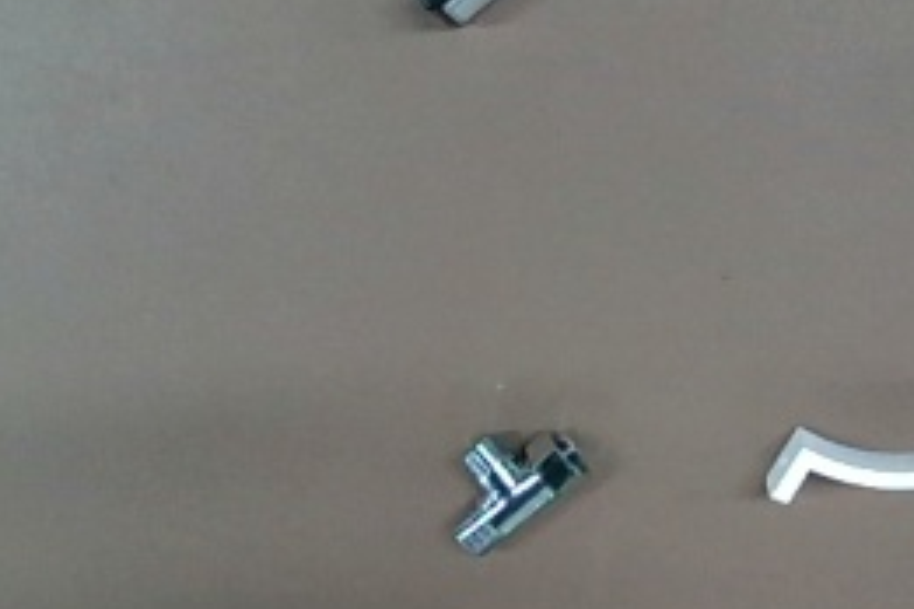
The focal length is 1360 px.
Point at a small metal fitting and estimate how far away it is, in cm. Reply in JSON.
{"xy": [520, 477], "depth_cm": 53.3}
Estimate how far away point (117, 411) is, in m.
0.555
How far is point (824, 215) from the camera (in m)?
0.528
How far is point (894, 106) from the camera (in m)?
0.520
